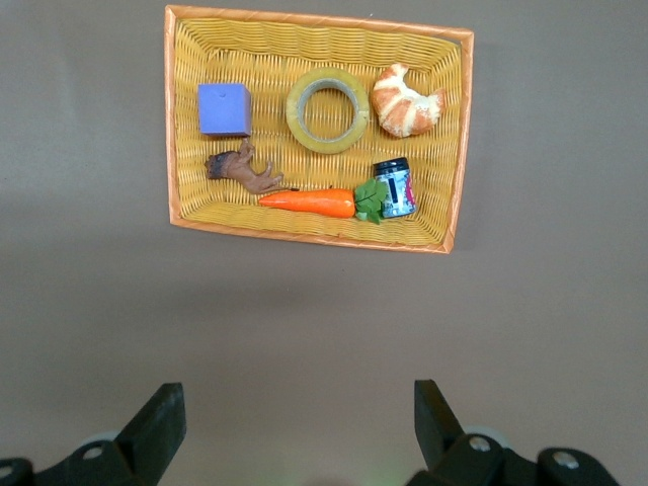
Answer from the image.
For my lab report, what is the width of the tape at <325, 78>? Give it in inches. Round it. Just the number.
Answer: 4
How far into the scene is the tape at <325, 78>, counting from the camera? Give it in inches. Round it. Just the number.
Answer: 20
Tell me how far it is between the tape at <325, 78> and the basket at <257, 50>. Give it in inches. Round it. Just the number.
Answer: 4
